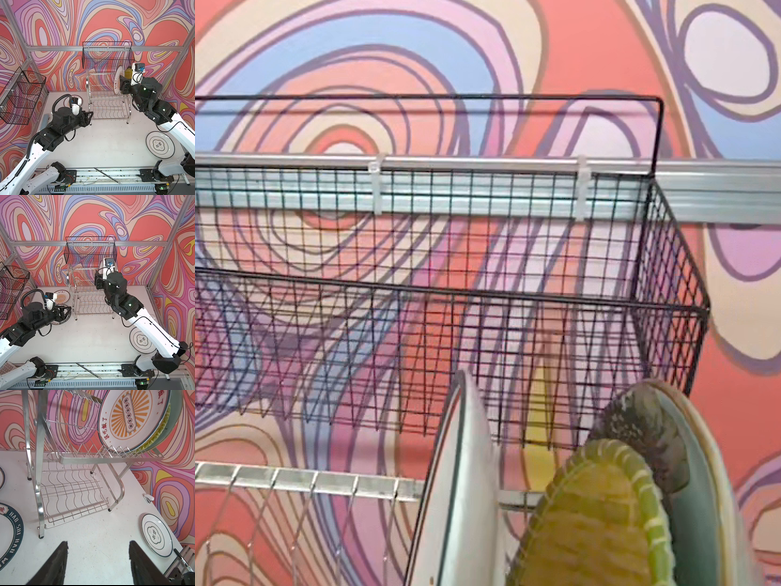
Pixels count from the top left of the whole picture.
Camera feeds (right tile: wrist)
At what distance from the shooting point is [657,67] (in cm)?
49.5

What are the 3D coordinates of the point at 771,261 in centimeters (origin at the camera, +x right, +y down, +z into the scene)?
(18.5, -1.9, 54.2)

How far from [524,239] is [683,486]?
31.7 centimetres

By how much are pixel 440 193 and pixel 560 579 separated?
9.56 inches

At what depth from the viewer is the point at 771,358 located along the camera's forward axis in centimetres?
57.1

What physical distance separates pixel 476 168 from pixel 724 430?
0.282 meters

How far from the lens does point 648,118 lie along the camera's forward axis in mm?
508

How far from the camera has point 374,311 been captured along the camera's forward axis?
569 millimetres

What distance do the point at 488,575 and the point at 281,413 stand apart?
0.433 meters

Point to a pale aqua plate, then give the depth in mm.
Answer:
(704, 565), 210 mm

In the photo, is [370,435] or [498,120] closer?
[498,120]

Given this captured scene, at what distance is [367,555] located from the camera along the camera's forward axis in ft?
2.174

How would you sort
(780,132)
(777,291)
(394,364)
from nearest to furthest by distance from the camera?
(780,132) < (777,291) < (394,364)

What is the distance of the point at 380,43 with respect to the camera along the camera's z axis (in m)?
0.491

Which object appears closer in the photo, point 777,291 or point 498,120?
point 498,120

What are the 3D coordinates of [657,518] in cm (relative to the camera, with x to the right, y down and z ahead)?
(5.1, 6.8, 24.2)

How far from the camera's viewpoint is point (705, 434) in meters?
0.234

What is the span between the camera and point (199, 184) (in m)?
0.477
